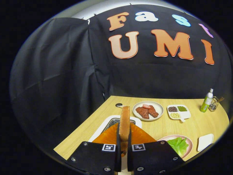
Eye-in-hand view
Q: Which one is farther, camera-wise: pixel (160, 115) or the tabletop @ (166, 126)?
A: Pixel (160, 115) sits farther back.
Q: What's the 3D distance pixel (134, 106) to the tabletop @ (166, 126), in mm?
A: About 263 mm, straight-line.
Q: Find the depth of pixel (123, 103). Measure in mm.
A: That's 626 mm.
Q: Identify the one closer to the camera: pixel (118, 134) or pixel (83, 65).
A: Pixel (118, 134) is closer to the camera.
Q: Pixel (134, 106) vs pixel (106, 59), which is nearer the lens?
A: The nearer one is pixel (134, 106).
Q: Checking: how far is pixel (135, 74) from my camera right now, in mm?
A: About 779 mm.
